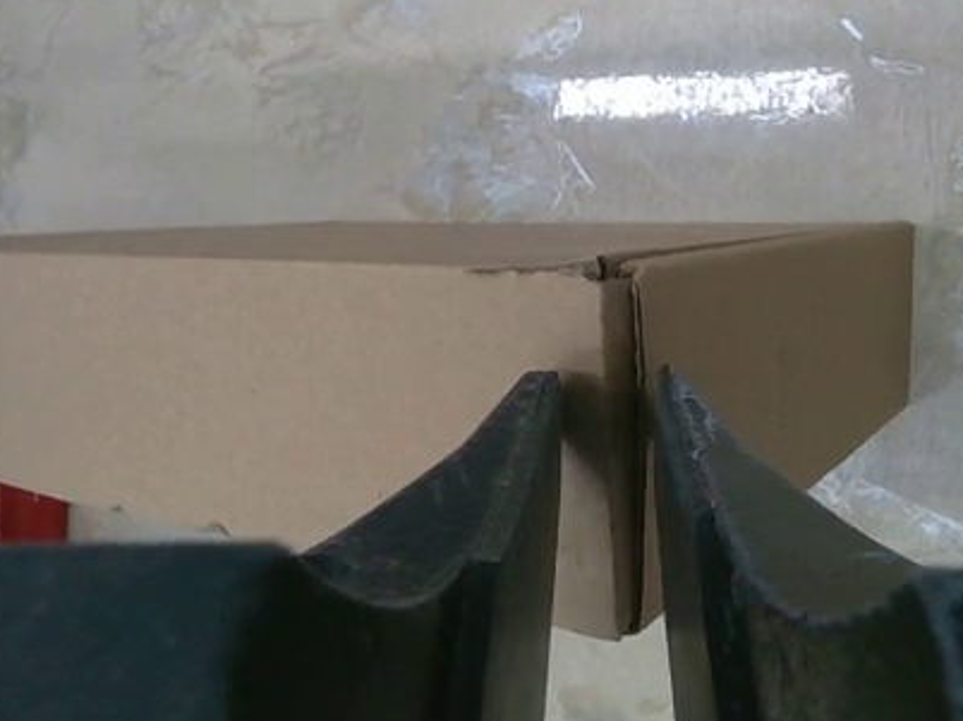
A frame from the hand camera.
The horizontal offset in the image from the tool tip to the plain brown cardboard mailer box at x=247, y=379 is 0.073 metres to the left.
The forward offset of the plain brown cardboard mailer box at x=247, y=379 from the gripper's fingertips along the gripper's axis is 0.023 metres.
